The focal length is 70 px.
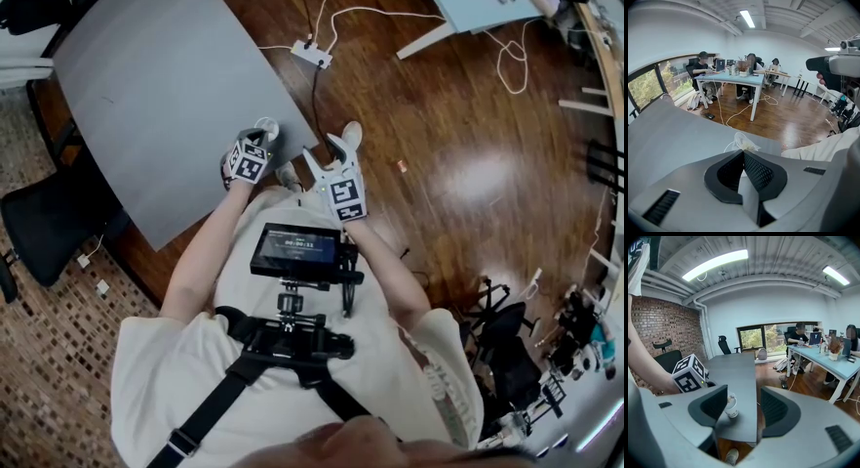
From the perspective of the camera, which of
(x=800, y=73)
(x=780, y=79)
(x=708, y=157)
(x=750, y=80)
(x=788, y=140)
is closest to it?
(x=708, y=157)

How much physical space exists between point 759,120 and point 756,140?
3.743 ft

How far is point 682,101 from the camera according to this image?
59.83 inches

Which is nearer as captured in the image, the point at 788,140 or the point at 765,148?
the point at 765,148

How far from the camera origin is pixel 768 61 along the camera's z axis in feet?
9.34

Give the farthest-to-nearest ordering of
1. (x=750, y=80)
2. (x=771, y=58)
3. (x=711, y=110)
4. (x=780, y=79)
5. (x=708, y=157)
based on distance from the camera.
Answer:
(x=780, y=79)
(x=771, y=58)
(x=711, y=110)
(x=750, y=80)
(x=708, y=157)

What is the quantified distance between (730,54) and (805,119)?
446.8 centimetres

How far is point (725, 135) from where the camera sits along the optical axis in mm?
259

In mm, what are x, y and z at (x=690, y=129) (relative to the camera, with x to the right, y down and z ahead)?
(-238, 61, 259)

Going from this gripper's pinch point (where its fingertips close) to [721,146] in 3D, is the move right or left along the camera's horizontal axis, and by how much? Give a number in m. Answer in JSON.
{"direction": "left", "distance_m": 0.088}

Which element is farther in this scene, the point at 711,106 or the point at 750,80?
the point at 711,106

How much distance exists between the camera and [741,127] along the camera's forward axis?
121.2 cm

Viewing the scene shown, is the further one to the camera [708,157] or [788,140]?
[788,140]

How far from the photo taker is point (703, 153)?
197 millimetres

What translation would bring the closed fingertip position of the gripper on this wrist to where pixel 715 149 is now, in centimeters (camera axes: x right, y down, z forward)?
(-10.6, 6.5, 10.3)

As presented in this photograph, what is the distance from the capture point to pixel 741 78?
861 millimetres

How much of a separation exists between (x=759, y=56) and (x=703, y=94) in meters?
3.50

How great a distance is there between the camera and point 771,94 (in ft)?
7.67

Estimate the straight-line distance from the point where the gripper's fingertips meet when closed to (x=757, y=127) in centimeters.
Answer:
116.8

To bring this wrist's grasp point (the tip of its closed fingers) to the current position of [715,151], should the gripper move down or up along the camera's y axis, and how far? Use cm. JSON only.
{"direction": "down", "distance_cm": 6.9}

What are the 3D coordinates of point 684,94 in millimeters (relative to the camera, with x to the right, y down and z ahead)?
(-1944, -698, 1757)

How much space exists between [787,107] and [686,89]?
324.5cm

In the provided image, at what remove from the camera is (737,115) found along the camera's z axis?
1.41 m

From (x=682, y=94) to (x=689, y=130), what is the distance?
2.38m

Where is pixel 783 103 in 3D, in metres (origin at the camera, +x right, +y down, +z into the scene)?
(1.251, -0.387, 1.938)

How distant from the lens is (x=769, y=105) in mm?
1770

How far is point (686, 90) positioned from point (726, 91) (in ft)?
4.50
